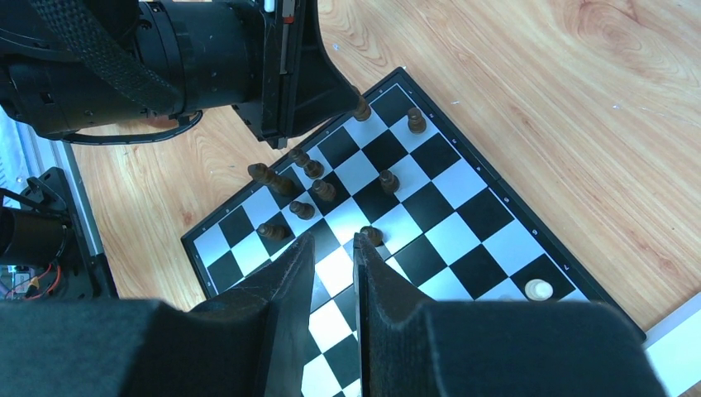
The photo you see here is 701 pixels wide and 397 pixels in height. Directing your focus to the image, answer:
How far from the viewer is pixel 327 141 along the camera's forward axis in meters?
0.340

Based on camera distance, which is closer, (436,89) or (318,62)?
(318,62)

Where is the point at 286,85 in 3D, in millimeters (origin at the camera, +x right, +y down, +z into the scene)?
(-36, -66, 212)

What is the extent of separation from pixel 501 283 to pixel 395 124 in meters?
0.160

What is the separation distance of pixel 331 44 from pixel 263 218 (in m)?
0.202

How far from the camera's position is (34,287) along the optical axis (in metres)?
0.421

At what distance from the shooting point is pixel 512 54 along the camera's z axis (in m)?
0.322

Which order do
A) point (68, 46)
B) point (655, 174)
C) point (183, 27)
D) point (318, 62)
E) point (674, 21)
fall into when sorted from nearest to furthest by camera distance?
point (68, 46) < point (183, 27) < point (318, 62) < point (655, 174) < point (674, 21)

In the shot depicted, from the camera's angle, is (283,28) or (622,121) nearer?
(283,28)

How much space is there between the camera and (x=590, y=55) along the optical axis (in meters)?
0.301

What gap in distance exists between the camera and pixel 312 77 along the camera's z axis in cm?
23.5

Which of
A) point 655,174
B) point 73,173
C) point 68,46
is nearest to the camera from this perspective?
point 68,46

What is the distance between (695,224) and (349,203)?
0.839 feet

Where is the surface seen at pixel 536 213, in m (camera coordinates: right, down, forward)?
(0.153, 0.014, 0.284)

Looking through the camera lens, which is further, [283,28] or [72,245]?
[72,245]

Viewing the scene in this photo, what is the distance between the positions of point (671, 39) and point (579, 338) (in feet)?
1.235

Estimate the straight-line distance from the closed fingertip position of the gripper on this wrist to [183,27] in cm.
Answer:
12.9

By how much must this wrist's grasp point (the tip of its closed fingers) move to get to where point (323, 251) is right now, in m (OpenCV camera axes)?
(-0.015, 0.029, 0.165)

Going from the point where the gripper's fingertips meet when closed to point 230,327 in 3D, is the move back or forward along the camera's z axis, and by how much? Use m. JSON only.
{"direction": "back", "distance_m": 0.103}

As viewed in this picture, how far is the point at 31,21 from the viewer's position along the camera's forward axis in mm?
126

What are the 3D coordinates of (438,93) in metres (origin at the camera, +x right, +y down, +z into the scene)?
(0.086, -0.097, 0.335)

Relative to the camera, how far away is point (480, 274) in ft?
0.890

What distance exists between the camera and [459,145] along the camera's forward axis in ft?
0.986

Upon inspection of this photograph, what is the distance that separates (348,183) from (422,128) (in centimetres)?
8.1

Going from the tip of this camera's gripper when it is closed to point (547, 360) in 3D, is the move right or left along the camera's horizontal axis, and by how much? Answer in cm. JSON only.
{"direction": "right", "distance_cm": 2.3}

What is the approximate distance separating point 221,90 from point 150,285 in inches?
11.15

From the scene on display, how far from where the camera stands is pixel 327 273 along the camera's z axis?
308 millimetres
